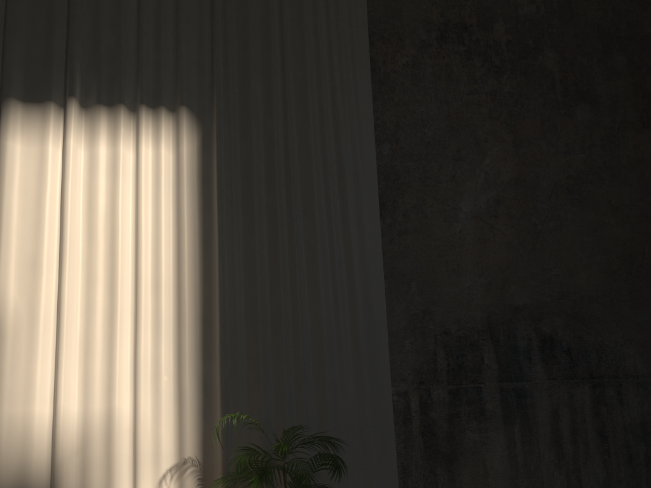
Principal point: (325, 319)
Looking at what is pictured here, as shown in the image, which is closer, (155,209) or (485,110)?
(155,209)

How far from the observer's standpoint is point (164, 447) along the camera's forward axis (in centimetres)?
491

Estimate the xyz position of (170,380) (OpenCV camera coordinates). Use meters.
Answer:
(-1.40, 0.56, 5.06)

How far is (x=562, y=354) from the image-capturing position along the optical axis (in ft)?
19.1

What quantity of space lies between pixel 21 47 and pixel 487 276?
5.12 metres

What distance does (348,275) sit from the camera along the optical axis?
5.46m

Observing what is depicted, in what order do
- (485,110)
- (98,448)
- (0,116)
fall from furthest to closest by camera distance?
1. (485,110)
2. (0,116)
3. (98,448)

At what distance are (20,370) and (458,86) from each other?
5.29 metres

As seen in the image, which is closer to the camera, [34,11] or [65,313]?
[65,313]

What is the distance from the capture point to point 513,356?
5.74 meters

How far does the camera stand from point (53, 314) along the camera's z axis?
5030 millimetres

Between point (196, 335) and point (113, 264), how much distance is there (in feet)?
3.26

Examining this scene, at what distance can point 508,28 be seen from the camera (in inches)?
253

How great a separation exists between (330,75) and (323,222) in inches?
64.0

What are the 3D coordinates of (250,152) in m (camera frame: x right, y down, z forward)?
(-0.74, -1.65, 5.52)

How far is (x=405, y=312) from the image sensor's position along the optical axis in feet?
18.5

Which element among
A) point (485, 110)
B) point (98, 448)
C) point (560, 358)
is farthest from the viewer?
point (485, 110)

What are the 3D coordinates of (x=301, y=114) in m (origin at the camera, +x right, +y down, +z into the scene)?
(-0.25, -2.10, 5.71)

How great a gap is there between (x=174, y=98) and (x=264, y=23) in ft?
4.14

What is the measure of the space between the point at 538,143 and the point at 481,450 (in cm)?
343

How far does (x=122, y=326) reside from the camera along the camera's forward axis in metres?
5.06

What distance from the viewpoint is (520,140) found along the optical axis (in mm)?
6199

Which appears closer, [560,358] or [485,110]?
[560,358]
